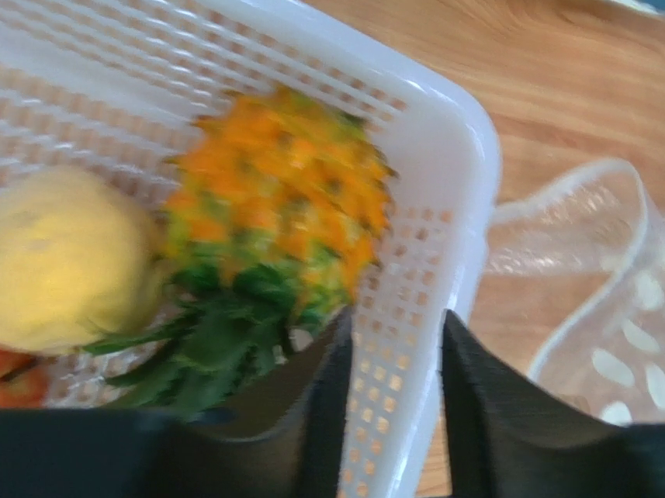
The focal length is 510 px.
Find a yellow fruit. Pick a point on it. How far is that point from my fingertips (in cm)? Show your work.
Where the fingertips would meet: at (397, 320), depth ≈ 14.9 cm
Yellow fruit: at (53, 257), depth ≈ 18.4 cm
Ahead = object depth - fingertip depth = 18.4 - 14.9 = 3.5 cm
Right of the fingertips ≈ -12.7 cm
Down from the fingertips ≈ -1.8 cm
Straight-line distance = √(ahead² + right² + down²) = √(3.5² + (-12.7)² + (-1.8)²) = 13.3 cm
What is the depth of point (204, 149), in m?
0.21
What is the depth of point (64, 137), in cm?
25.6
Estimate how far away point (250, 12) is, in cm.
19.8
